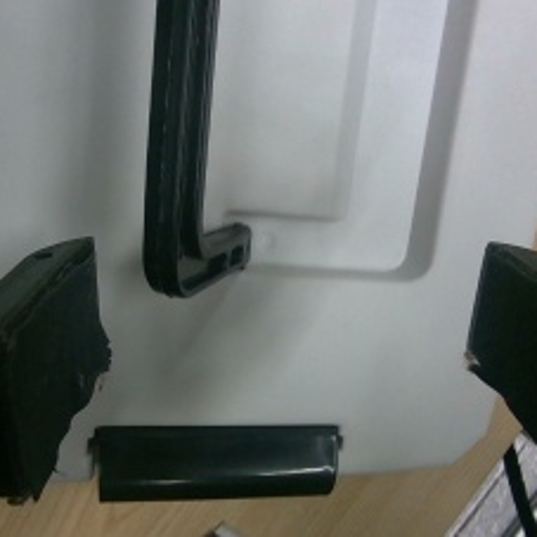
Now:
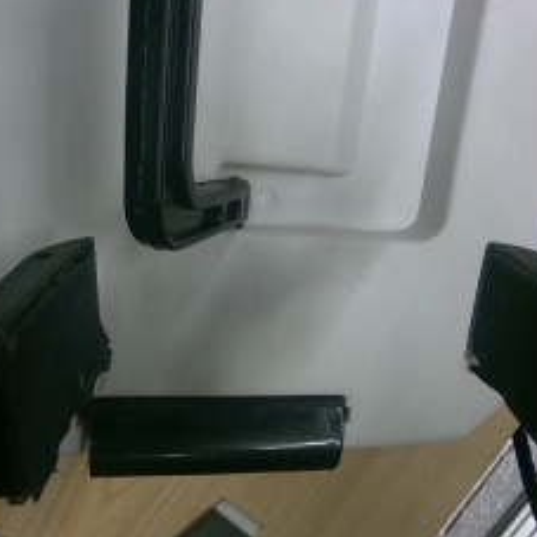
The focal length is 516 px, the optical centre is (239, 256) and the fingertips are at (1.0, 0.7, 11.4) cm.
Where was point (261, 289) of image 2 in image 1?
[260, 326]
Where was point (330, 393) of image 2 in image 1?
[324, 423]
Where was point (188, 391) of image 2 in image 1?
[191, 421]
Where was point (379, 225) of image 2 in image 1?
[371, 265]
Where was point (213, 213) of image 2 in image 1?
[218, 260]
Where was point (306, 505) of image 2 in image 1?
[302, 528]
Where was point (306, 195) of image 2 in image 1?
[303, 239]
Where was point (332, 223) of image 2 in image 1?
[327, 264]
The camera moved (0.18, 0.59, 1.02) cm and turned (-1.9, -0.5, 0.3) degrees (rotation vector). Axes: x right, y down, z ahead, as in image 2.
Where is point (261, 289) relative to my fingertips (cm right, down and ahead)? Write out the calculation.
Match in image 1: (260, 326)
Lens distortion: small
Corrected for the turn = (260, 326) rotated by (1.9, 0.5, -0.3) degrees = (265, 309)
Parallax in y = 309 - 289 = 20 px
Pixels from centre = 309 - 256 = 53 px
Depth = (focal length * move down - pixels from centre * move ahead) / parallax = (516 * 0.59 - 53 * 1.02) / 20 = (304.44 - 54.06) / 20 = 250.38 / 20 = 12.5 cm
Right of the camera = (x - centre x) * depth / focal length = (261 - 239) * 12.5 / 516 = 0.5 cm
Down from the camera = (y - centre y) * depth / focal length = (289 - 256) * 12.5 / 516 = 0.8 cm
Offset = (right, down, depth) - fingertips = (0.5, 0.8, 12.5) - (1.0, 0.7, 11.4) = (-0.5, 0.1, 1.1) cm
Between the fingers? maybe
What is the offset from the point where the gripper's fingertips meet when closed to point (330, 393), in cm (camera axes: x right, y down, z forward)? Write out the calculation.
Match in image 1: (324, 423)
Lens distortion: small
Corrected for the turn = (324, 423) rotated by (1.9, 0.5, -0.3) degrees = (329, 404)
Parallax in y = 404 - 393 = 11 px
Pixels from centre = 404 - 256 = 148 px
Depth = (focal length * move down - pixels from centre * move ahead) / parallax = (516 * 0.59 - 148 * 1.02) / 11 = (304.44 - 150.96) / 11 = 153.48 / 11 = 14.0 cm
Right of the camera = (x - centre x) * depth / focal length = (330 - 239) * 14.0 / 516 = 2.5 cm
Down from the camera = (y - centre y) * depth / focal length = (393 - 256) * 14.0 / 516 = 3.7 cm
Offset = (right, down, depth) - fingertips = (2.5, 3.7, 14.0) - (1.0, 0.7, 11.4) = (1.5, 3.0, 2.6) cm
Between the fingers? no
